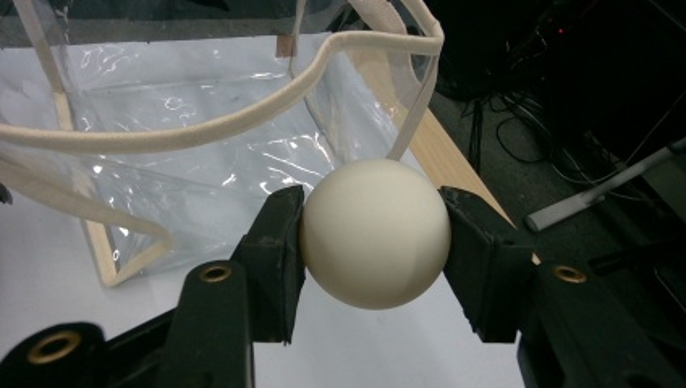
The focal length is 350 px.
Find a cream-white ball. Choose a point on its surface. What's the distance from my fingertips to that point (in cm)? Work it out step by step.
Where the fingertips would meet: pixel (370, 214), depth ≈ 11.2 cm
Cream-white ball: pixel (374, 233), depth ≈ 8.2 cm
Ahead = object depth − fingertip depth = 8.2 − 11.2 = -3.0 cm
Right of the fingertips ≈ -0.1 cm
Down from the fingertips ≈ 0.3 cm
Distance = √(ahead² + right² + down²) = √((-3.0)² + (-0.1)² + 0.3²) = 3.0 cm
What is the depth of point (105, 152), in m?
0.12
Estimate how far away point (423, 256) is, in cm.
8.4
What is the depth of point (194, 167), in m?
0.34
